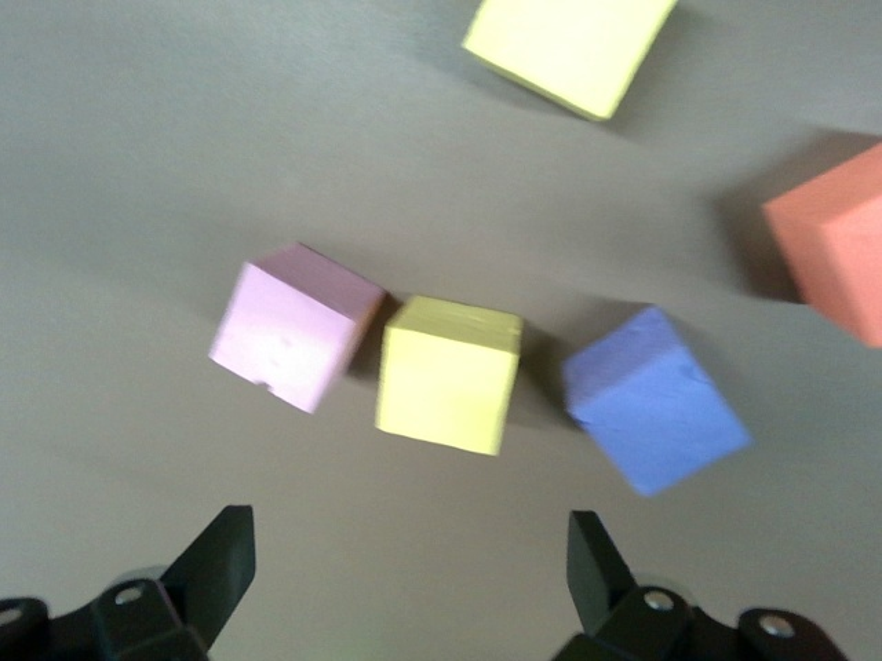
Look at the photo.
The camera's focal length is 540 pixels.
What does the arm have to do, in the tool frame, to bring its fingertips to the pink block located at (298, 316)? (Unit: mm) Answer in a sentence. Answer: The gripper should go 64 millimeters to the left, 63 millimeters up and 110 millimeters forward.
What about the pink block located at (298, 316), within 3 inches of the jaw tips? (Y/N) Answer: N
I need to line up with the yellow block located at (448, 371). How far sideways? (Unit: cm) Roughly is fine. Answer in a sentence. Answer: The lateral shift required before the jaws line up with the yellow block located at (448, 371) is 1 centimeter to the right.
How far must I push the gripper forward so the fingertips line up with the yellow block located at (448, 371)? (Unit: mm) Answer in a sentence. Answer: The fingertips would draw even with the yellow block located at (448, 371) after a forward move of 103 millimeters.
